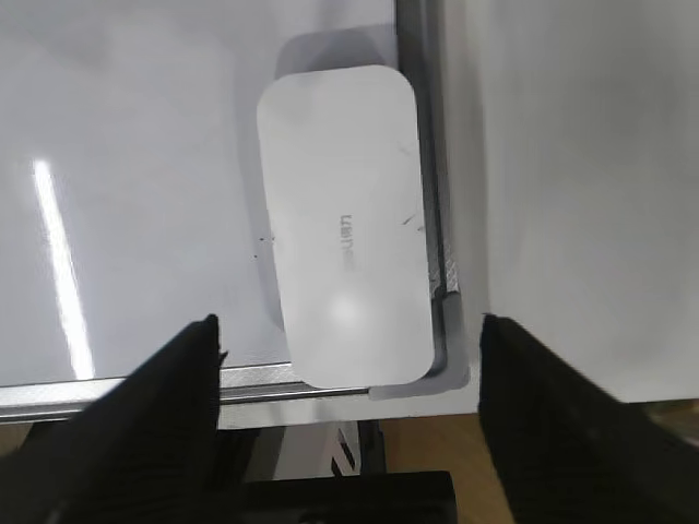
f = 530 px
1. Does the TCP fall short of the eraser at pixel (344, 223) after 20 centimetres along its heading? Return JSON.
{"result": false}
